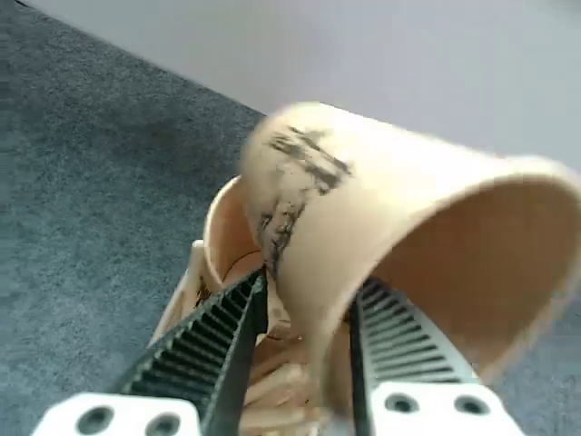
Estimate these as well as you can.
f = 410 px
Camera-wise, pixel (44, 39) or pixel (115, 357), which is closer?
Closer: pixel (115, 357)
Tell me the distance between the camera and pixel (409, 397).
Looks like 0.076 m.
How far is pixel (15, 76) from pixel (14, 39)?
Straight line: 0.053 m.
Is distance camera to pixel (544, 160) smaller than 0.9 m? Reply YES or NO.
YES
Find the depth of pixel (553, 50).
It's roughly 0.292 m from the lens.
distance from camera to pixel (14, 39)?
0.420 m from the camera.
